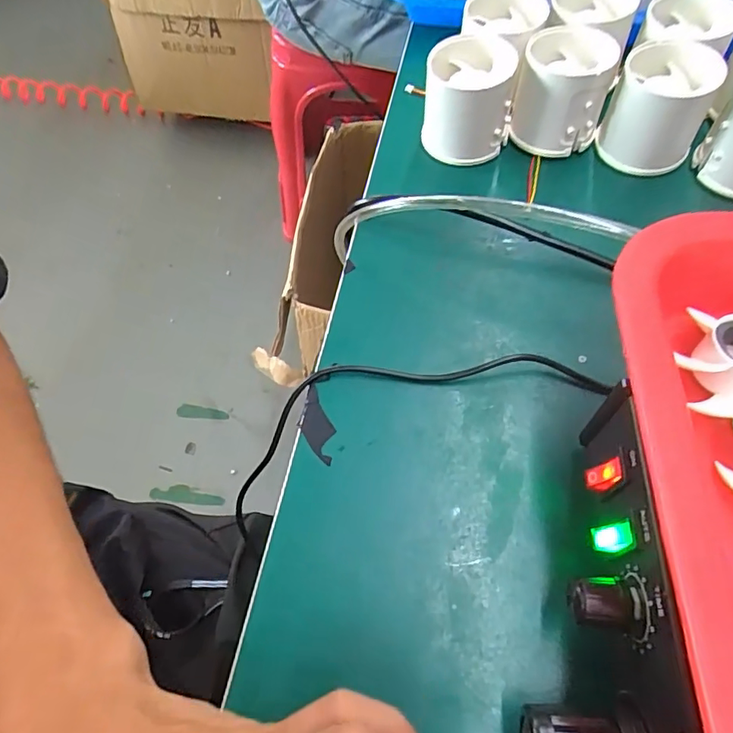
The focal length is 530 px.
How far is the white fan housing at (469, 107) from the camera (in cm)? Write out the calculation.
Edges: (471, 33), (471, 166)
Real span ≈ 8.3 cm
Span in pixels = 166 - 33 = 133 px
Distance = focal length * real span / span in pixels = 530 * 8.3 / 133 = 33.1 cm
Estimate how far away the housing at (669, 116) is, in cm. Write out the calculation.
Edges: (689, 40), (624, 173)
Real span ≈ 8.9 cm
Span in pixels = sqrt((689 - 624)^2 + (173 - 40)^2) = 148 px
Distance = focal length * real span / span in pixels = 530 * 8.9 / 148 = 31.9 cm
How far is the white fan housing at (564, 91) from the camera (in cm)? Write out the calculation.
Edges: (580, 25), (547, 157)
Real span ≈ 8.5 cm
Span in pixels = sqrt((580 - 547)^2 + (157 - 25)^2) = 136 px
Distance = focal length * real span / span in pixels = 530 * 8.5 / 136 = 33.1 cm
